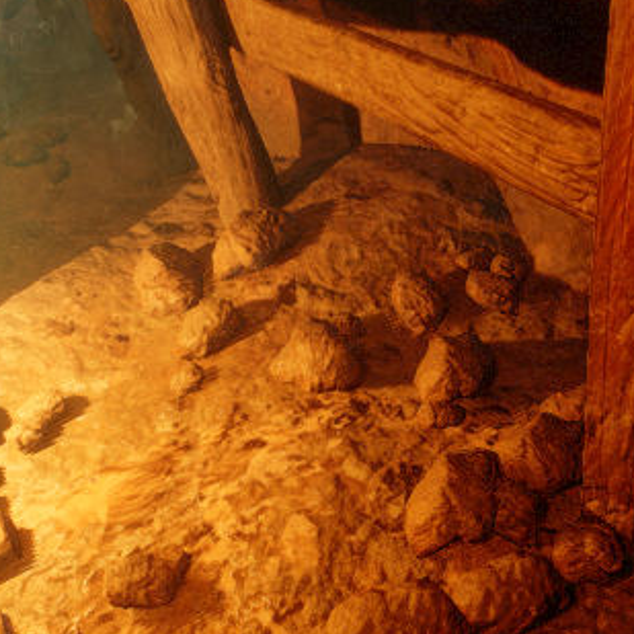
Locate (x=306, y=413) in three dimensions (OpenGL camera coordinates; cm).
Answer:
(-3, -37, -245)

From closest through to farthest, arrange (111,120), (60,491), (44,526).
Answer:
(44,526)
(60,491)
(111,120)

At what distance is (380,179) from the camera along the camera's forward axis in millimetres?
3460

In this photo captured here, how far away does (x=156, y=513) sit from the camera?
2.24 m

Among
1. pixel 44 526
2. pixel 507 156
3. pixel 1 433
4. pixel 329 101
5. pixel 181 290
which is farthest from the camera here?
pixel 329 101

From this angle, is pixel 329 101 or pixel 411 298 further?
pixel 329 101

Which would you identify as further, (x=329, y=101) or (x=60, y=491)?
(x=329, y=101)

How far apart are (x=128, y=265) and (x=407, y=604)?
2.72 metres

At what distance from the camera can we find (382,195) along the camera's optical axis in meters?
3.37

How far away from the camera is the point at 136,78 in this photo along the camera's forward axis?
13.8 feet

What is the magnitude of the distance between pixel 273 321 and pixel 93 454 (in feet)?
2.98

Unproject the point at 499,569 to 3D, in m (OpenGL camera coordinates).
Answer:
(0.45, -0.63, -1.51)

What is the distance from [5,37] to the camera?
798 cm

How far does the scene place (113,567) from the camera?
192 centimetres

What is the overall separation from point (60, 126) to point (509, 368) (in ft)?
13.7

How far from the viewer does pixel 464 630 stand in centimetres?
146

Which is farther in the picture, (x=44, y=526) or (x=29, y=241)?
(x=29, y=241)

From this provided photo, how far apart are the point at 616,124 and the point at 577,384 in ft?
4.73

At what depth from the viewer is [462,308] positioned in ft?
9.28

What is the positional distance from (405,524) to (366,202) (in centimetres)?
196

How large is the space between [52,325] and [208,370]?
3.07 feet

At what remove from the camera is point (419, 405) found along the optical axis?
7.76ft

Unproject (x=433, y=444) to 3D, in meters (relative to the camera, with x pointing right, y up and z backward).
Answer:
(0.40, -0.43, -2.14)
